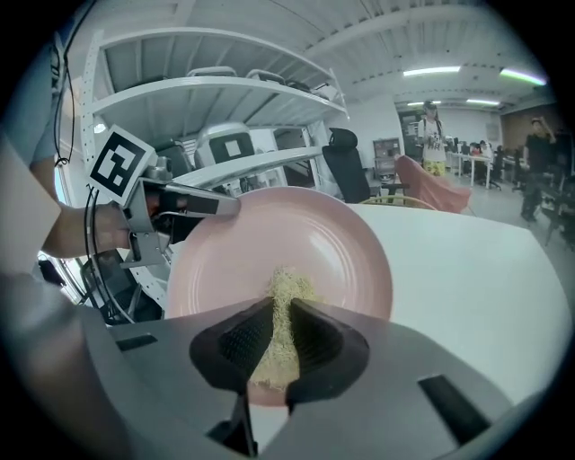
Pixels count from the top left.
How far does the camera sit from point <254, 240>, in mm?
Approx. 197mm.
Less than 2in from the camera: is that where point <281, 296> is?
No.
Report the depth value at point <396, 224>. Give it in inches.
Approx. 10.3in.
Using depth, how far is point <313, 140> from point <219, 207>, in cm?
Approx. 188.6cm.
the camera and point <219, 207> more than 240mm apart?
No.
